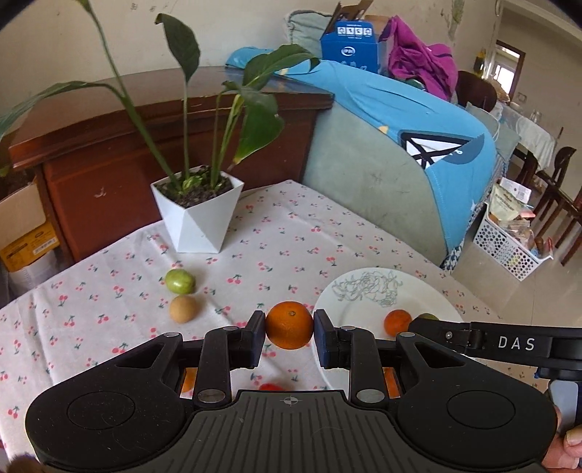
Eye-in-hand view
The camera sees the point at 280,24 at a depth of 0.618 m.
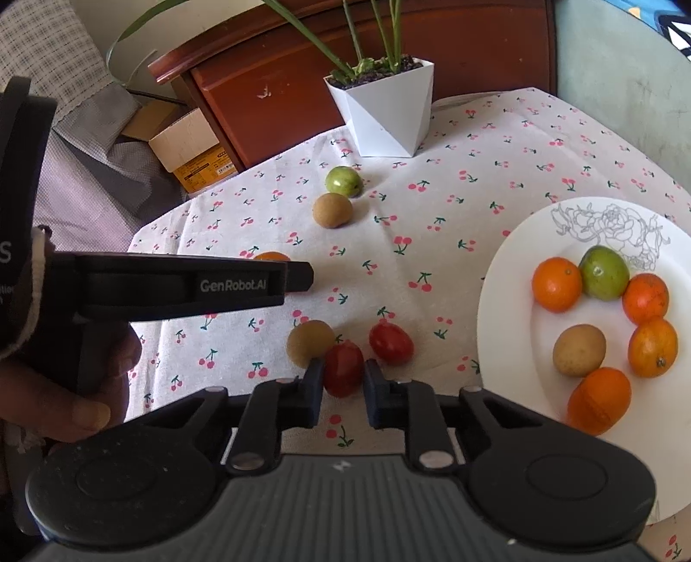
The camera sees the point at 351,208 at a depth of 0.237 m.
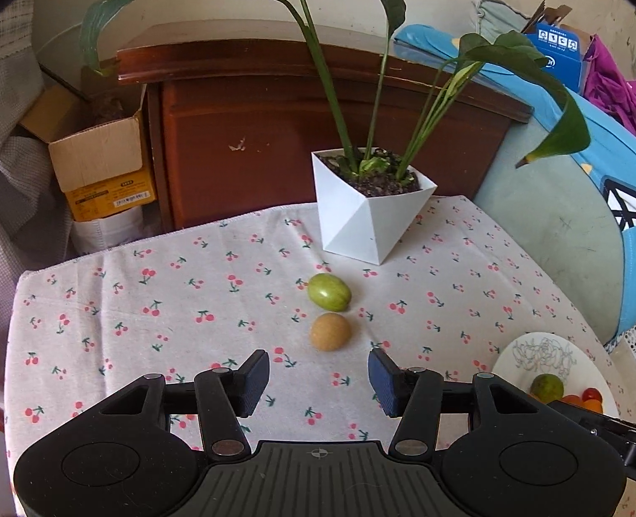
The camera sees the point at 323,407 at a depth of 0.187 m.
